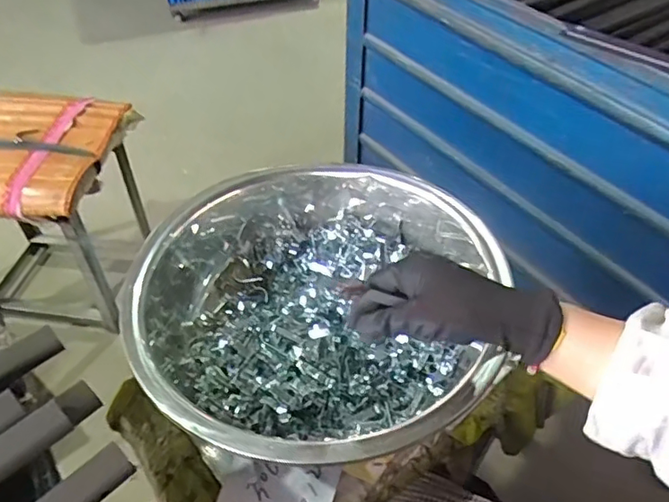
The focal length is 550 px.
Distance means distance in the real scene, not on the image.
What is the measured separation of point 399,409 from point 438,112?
0.739m

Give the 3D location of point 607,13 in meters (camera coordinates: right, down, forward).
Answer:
(0.538, -0.469, 1.086)

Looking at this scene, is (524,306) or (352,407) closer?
(524,306)

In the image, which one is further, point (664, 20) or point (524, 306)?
point (664, 20)

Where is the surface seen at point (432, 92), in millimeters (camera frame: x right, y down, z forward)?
(198, -319, 1107)

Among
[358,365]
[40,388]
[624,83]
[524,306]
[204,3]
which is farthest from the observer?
[204,3]

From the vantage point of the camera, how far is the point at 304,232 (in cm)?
71.0

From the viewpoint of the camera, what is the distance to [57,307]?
4.819 ft

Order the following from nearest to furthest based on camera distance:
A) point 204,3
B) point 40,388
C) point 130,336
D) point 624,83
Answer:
1. point 130,336
2. point 624,83
3. point 40,388
4. point 204,3

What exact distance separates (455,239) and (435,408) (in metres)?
0.307

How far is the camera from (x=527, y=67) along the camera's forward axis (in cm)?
90.3

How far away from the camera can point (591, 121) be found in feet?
2.802

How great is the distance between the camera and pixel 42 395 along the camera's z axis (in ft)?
4.151

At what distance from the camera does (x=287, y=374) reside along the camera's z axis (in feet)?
1.843

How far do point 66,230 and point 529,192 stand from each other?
899 mm

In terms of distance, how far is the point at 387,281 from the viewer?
43.9cm

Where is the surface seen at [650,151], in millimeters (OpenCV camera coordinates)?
(450, -142, 784)

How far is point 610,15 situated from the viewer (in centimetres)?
107.5

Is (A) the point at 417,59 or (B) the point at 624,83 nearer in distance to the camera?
(B) the point at 624,83

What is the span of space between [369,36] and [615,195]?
2.004 feet

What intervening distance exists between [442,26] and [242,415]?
0.799 m

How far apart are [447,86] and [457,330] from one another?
30.23 inches

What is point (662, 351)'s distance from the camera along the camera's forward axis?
0.370m
